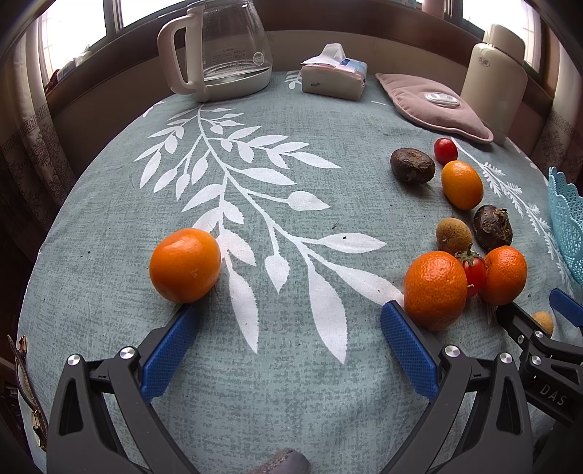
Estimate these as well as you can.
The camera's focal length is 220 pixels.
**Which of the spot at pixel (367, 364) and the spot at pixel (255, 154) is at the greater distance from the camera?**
spot at pixel (255, 154)

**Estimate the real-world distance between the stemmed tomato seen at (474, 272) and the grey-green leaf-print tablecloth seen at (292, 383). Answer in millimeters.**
113

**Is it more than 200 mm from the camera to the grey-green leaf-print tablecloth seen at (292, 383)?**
No.

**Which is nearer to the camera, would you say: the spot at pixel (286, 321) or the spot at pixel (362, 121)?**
spot at pixel (286, 321)

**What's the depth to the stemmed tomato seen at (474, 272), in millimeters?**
93

